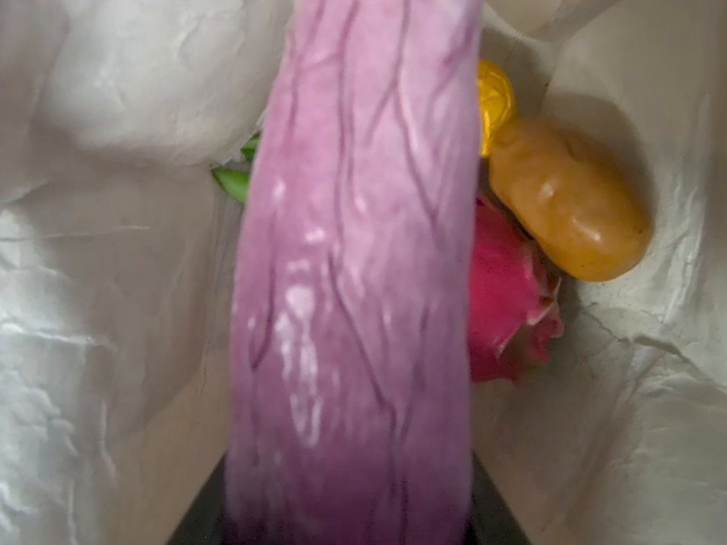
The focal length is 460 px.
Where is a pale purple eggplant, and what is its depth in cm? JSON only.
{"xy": [348, 450], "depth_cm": 5.1}
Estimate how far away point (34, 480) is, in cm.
11.9
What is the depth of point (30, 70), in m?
0.10
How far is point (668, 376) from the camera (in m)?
0.20
